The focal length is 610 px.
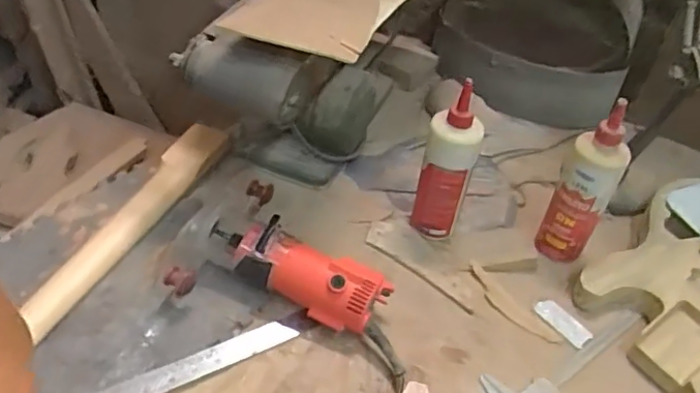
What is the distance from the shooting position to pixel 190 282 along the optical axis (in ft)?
2.26

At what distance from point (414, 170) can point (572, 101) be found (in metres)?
0.31

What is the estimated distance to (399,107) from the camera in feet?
3.40

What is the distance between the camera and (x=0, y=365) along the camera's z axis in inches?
12.67

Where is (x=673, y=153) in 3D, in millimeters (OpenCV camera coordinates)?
(541, -72, 1003)

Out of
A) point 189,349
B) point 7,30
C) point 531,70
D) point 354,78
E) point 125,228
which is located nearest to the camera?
point 189,349

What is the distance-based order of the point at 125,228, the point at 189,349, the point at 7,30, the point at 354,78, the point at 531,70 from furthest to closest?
the point at 7,30, the point at 531,70, the point at 354,78, the point at 125,228, the point at 189,349

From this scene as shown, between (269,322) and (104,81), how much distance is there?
1086 millimetres

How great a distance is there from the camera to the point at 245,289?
73.3 cm

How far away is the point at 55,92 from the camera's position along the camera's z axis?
160.0 centimetres

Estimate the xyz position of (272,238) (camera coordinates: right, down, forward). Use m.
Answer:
(-0.089, 0.048, 0.706)

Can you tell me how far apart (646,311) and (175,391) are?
575 mm

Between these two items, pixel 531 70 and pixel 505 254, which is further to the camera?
pixel 531 70

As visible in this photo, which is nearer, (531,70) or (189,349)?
(189,349)

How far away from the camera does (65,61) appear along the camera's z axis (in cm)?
154.5

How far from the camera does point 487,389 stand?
673mm

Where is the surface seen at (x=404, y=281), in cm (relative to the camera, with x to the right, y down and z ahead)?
(7.0, 10.9, 77.6)

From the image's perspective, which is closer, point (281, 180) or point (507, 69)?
point (281, 180)

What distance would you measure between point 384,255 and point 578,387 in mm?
281

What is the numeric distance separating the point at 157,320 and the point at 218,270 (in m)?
0.09

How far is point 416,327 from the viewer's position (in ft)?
2.41

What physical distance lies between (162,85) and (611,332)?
3.968ft

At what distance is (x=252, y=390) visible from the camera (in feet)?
2.15
